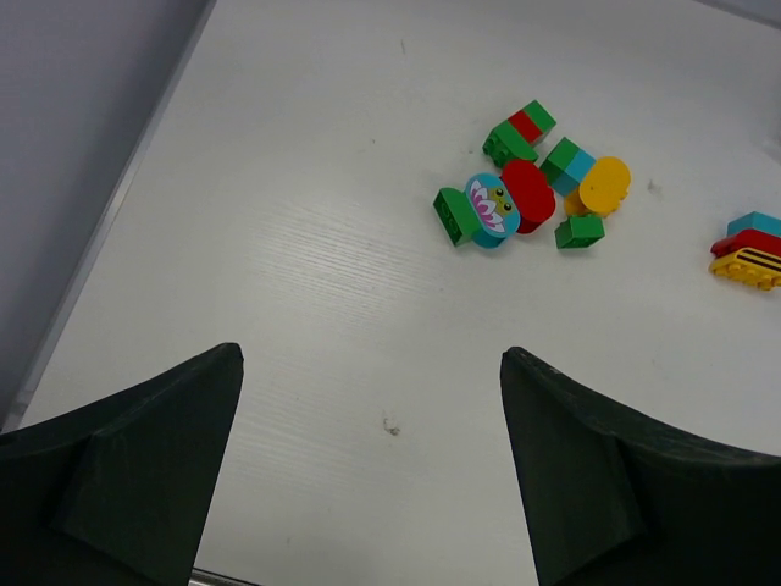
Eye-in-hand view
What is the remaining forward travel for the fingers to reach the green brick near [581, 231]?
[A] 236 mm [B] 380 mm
A
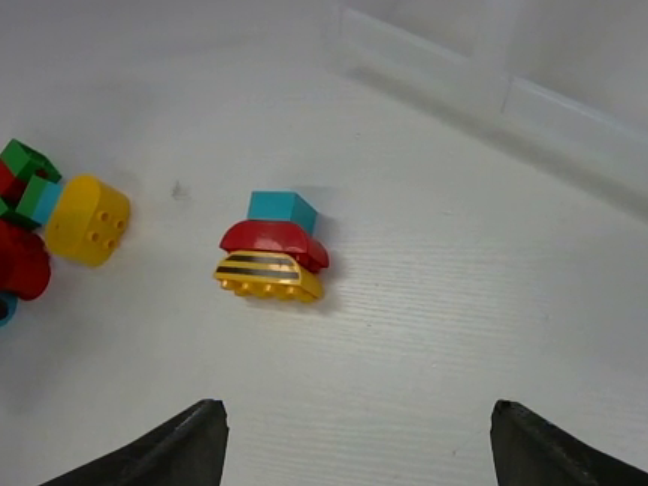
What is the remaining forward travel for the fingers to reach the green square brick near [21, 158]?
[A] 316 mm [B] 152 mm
A
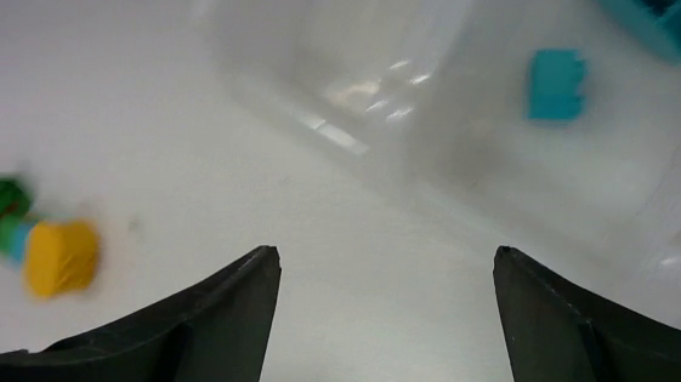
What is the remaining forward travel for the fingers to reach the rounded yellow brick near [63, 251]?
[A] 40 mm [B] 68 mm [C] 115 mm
C
